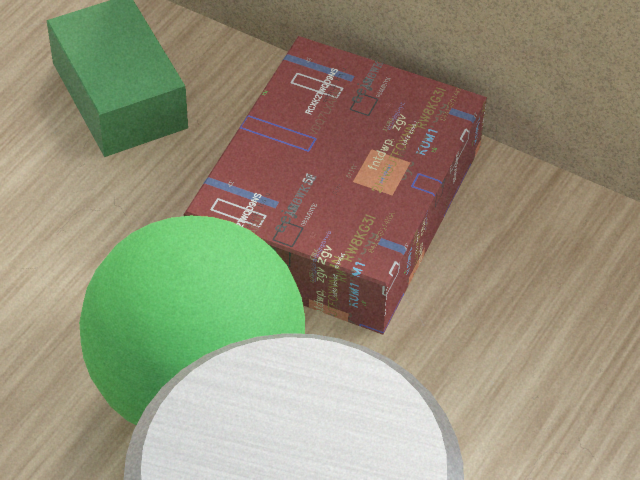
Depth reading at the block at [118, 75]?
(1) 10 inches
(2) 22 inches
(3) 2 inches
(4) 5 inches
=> 2
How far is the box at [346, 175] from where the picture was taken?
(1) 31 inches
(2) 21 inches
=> 2
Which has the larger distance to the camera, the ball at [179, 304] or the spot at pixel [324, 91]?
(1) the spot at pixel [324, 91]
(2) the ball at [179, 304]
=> 1
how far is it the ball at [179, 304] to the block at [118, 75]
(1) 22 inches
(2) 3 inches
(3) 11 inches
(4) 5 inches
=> 4
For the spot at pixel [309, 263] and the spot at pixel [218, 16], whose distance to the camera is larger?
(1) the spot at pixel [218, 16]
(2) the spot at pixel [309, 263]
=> 1
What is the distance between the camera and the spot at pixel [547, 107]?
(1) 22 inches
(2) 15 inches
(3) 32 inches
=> 1
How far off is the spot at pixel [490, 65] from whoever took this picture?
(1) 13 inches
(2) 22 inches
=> 2
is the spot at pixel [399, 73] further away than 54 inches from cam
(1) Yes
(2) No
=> 2
